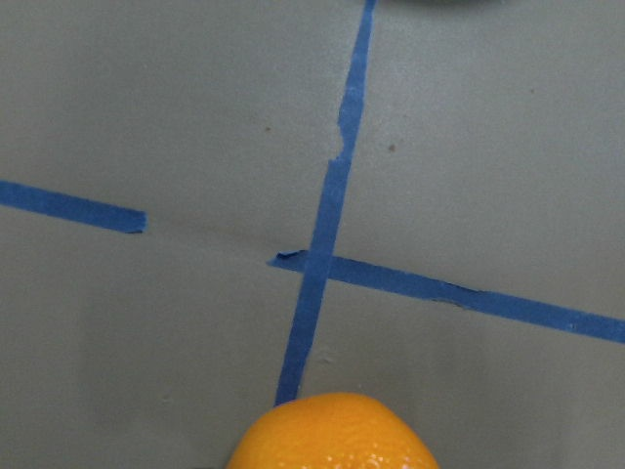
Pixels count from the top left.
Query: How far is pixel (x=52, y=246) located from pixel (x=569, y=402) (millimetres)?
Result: ~230 mm
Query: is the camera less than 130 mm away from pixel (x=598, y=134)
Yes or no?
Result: No
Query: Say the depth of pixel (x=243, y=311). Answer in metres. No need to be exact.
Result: ~0.19 m
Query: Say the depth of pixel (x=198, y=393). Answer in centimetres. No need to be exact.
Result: ~18 cm
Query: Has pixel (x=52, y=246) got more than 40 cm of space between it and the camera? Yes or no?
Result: No
